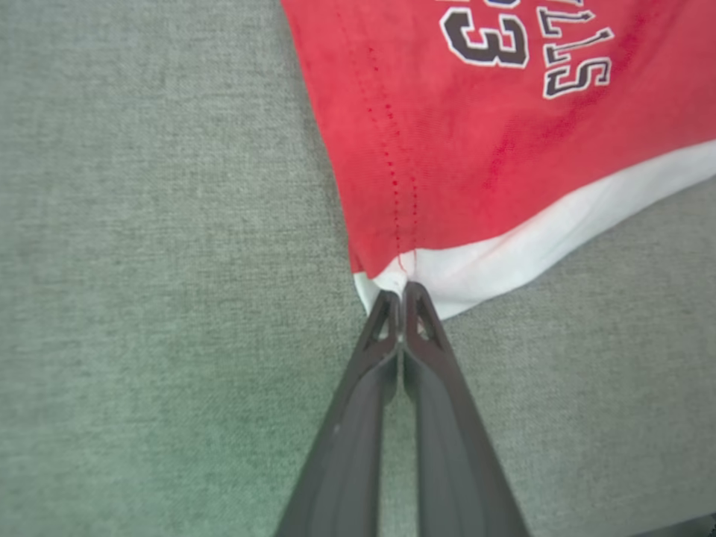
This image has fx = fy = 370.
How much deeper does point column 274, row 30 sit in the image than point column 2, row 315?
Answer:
about 2.2 centimeters
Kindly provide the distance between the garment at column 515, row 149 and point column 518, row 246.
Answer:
about 3.1 centimeters
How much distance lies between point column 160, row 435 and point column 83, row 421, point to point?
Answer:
about 1.9 centimeters
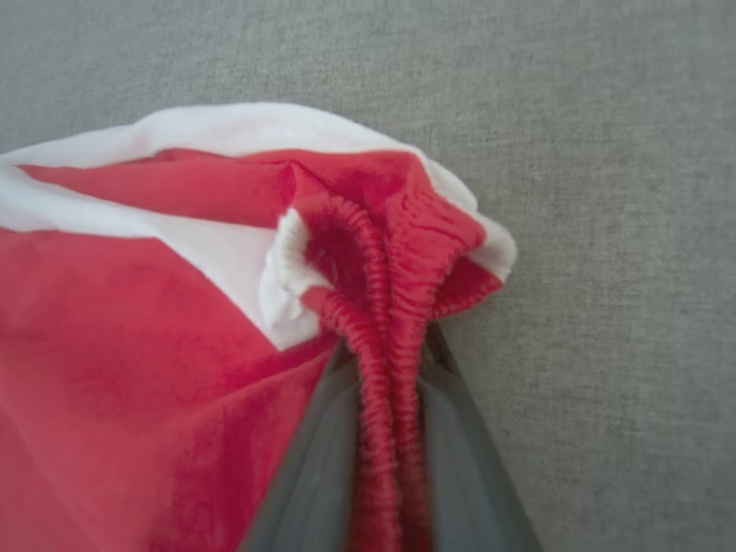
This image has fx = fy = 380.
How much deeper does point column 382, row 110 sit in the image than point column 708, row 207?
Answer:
about 3.5 centimeters
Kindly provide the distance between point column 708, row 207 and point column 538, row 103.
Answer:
about 4.6 centimeters
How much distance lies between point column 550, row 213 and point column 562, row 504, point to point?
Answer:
about 6.9 centimeters
